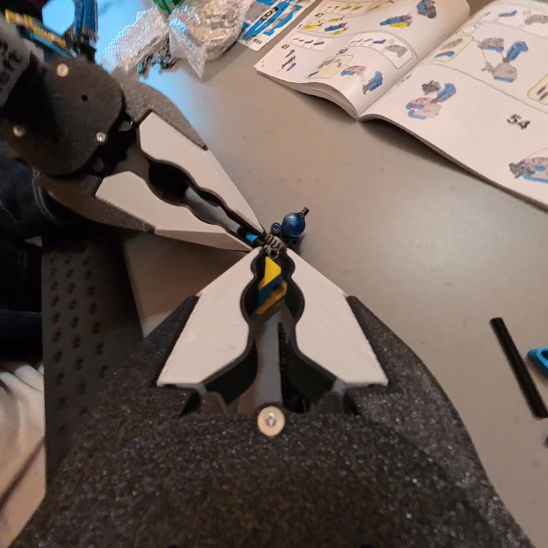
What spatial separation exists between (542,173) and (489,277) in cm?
7.5

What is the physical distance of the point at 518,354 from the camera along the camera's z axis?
117mm

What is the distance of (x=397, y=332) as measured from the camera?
0.142 metres

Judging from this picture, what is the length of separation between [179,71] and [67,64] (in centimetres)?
31.3

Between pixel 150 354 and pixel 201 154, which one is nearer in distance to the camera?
pixel 150 354

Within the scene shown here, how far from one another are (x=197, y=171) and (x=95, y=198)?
0.209 feet

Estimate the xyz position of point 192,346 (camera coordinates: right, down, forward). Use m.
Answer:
(-0.026, 0.023, 0.073)

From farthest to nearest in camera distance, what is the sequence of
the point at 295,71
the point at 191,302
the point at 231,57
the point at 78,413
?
the point at 231,57 → the point at 295,71 → the point at 78,413 → the point at 191,302

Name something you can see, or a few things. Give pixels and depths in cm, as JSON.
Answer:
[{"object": "black axle", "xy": [517, 367], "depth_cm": 11.6}]

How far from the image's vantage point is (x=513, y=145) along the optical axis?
0.152 meters

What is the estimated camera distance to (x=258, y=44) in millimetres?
314

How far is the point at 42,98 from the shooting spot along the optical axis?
134mm

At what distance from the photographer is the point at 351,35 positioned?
232 mm

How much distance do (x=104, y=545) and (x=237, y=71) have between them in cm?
42.0

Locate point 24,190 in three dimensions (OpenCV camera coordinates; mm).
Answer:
(-259, -87, 238)

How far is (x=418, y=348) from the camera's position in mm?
136

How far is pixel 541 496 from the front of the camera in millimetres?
102

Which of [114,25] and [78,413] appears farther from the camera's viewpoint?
[114,25]
